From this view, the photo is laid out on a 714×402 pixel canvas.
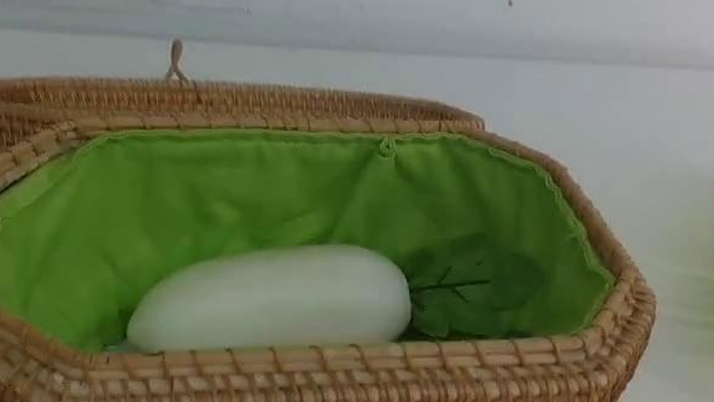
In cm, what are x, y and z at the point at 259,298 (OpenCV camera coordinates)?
(-4.2, 4.2, 46.6)

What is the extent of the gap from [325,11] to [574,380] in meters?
0.474

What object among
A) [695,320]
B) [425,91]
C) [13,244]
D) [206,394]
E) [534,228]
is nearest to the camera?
[206,394]

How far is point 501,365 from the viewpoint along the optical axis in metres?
0.386

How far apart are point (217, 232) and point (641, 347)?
0.617 ft

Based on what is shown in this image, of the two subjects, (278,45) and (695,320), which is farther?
(278,45)

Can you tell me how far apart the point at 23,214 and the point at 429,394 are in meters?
0.174

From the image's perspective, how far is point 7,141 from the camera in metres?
0.564

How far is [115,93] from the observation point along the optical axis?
64.2 cm

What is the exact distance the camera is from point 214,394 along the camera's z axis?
0.345 m

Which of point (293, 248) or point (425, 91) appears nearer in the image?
point (293, 248)

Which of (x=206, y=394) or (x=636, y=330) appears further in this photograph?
(x=636, y=330)

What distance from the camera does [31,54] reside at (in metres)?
0.745

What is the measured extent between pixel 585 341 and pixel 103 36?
1.639ft

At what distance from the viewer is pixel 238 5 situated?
0.794 metres

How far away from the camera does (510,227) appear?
49.7cm

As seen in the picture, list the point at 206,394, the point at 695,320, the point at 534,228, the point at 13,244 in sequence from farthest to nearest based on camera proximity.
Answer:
the point at 695,320, the point at 534,228, the point at 13,244, the point at 206,394

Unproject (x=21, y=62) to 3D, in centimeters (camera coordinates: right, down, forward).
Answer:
(-22.9, -9.5, 73.3)

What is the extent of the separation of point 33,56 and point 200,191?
1.061 ft

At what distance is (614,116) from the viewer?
82.0 centimetres

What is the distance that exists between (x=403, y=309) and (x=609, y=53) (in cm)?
45.0

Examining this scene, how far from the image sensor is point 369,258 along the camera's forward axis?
0.489m

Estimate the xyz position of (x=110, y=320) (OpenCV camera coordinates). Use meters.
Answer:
(-0.111, 0.054, 0.482)
